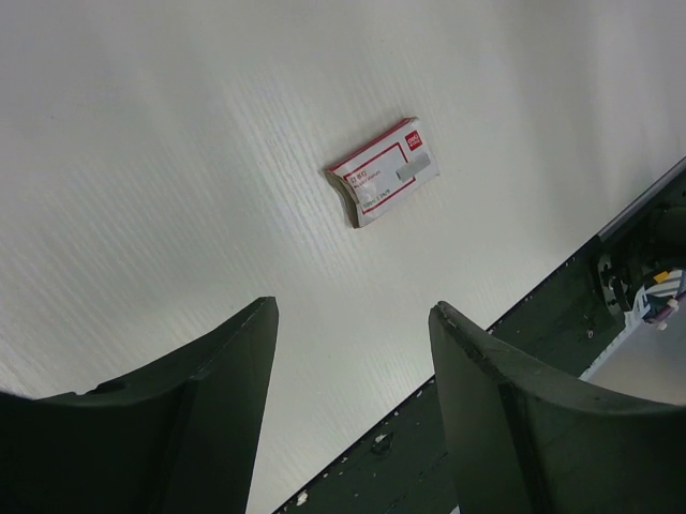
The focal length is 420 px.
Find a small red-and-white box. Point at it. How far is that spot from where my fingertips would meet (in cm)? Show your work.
Where the fingertips would meet: pixel (351, 311), depth ≈ 14.9 cm
Small red-and-white box: pixel (393, 163), depth ≈ 25.2 cm
Forward = object depth - fingertip depth = 25.2 - 14.9 = 10.3 cm
Right of the fingertips ≈ 2.6 cm
Down from the fingertips ≈ -7.6 cm
Total distance = √(forward² + right² + down²) = √(10.3² + 2.6² + (-7.6)²) = 13.1 cm
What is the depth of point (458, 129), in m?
0.285
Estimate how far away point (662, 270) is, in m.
0.406
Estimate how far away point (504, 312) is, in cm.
34.0
